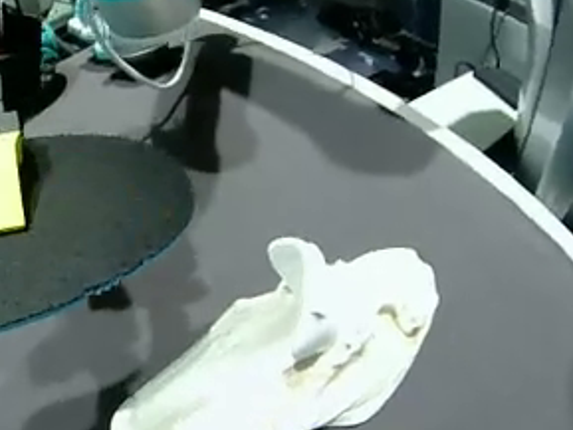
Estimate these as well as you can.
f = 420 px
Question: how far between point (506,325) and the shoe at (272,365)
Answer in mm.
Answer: 263

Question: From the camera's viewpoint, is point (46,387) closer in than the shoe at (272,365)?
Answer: no

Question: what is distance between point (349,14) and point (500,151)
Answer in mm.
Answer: 1895

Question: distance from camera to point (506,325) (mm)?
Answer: 364

